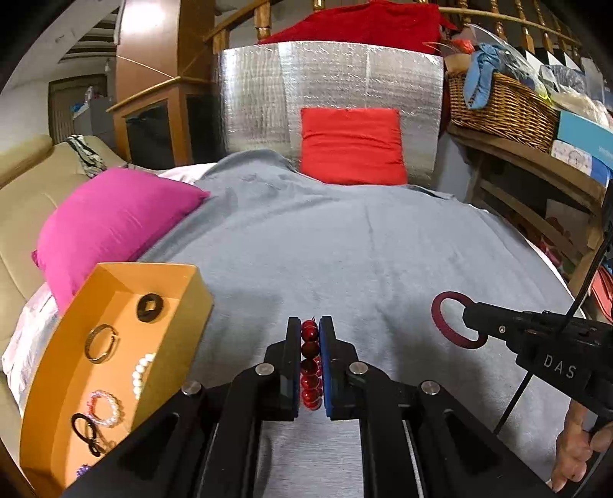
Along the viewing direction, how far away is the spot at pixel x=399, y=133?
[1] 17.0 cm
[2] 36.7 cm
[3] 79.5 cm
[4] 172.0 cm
[3] 79.5 cm
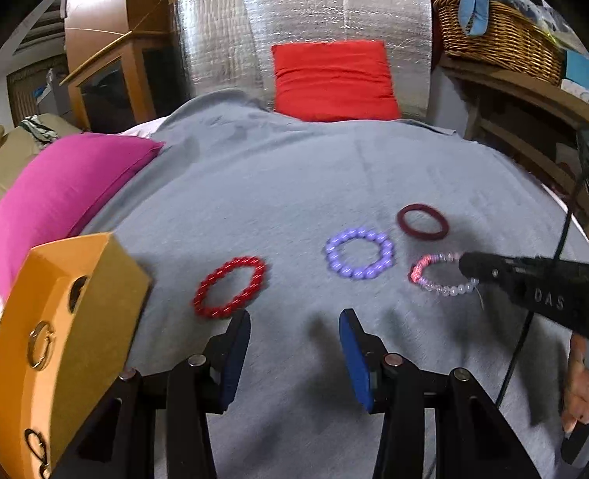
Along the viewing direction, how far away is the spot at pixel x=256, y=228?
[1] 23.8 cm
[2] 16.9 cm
[1] 23.8 cm
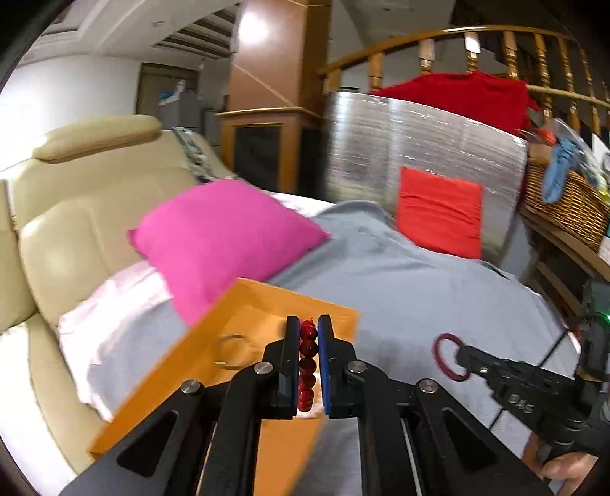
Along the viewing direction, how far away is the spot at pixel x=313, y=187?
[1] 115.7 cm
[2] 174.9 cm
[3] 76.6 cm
[1] 115.7 cm
